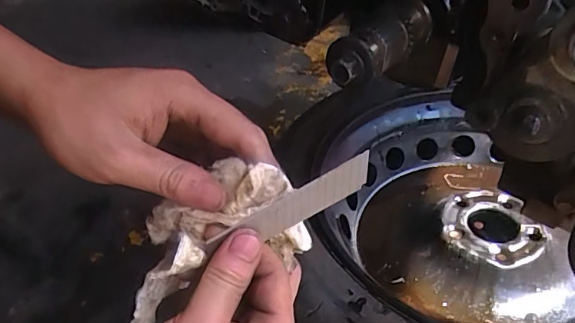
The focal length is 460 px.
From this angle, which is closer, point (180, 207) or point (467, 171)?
point (180, 207)

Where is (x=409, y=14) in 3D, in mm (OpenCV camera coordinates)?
(98, -117, 385)

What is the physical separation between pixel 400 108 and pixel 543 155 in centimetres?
50.7

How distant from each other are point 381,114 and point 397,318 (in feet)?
1.418

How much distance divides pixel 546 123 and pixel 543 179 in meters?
0.054

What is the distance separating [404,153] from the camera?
79.3 centimetres

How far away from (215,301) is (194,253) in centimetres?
3.4

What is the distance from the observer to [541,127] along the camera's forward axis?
0.277 m

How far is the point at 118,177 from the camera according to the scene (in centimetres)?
23.8

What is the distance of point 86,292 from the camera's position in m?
0.642

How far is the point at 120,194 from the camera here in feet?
2.552

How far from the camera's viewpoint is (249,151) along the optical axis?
0.248 metres

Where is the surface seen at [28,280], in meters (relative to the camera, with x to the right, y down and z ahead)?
(-0.384, 0.177, 0.669)

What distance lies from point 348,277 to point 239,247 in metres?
0.265

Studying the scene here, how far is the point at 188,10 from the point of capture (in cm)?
142.3

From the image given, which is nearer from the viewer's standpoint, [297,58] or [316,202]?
[316,202]

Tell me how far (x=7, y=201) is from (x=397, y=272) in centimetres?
67.8

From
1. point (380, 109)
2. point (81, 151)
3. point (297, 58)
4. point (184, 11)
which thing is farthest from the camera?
point (184, 11)

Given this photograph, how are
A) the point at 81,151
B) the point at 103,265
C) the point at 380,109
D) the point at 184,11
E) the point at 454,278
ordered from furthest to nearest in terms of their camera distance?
1. the point at 184,11
2. the point at 380,109
3. the point at 103,265
4. the point at 454,278
5. the point at 81,151

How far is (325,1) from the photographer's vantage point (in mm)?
415

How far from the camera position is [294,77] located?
110.4cm

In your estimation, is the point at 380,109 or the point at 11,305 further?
the point at 380,109

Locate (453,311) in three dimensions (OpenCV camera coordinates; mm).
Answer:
(217, 196, 586)
